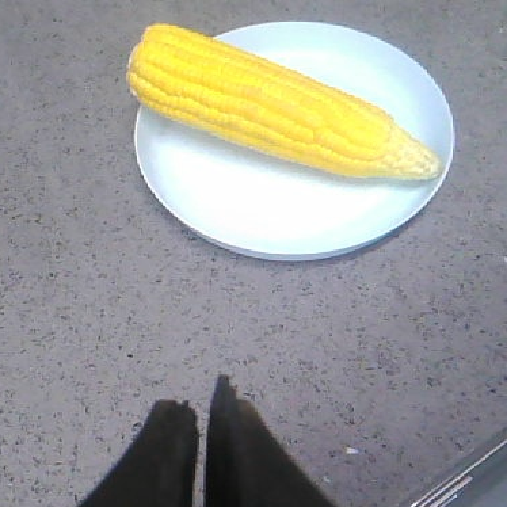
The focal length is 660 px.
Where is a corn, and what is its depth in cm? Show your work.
Pixel: (213, 87)
Edge pixels: (131, 54), (436, 174)
Apparent span = sqrt((436 - 131)^2 + (174 - 54)^2) = 328 px
True span: about 18.0 cm
Distance from the camera = focal length * true span / apparent span = 660 * 18.0 / 328 = 36.2 cm
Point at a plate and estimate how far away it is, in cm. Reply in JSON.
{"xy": [262, 206], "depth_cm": 37.6}
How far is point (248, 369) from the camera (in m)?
0.330
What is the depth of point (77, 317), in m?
0.352
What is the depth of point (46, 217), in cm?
38.8
